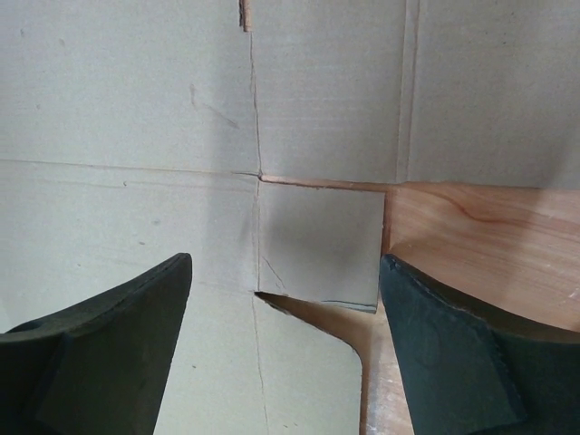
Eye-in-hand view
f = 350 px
[INFO] point 214,399 distance from viewpoint (mm): 227
[INFO] point 370,299 distance from viewpoint (mm): 159
[INFO] point 124,207 distance from viewpoint (mm): 202
[INFO] point 355,89 distance from viewpoint (mm): 133
[INFO] point 371,129 distance from viewpoint (mm): 135
[INFO] point 51,365 distance from viewpoint (mm): 63
[INFO] sensor-to-point 60,21 distance (mm): 177
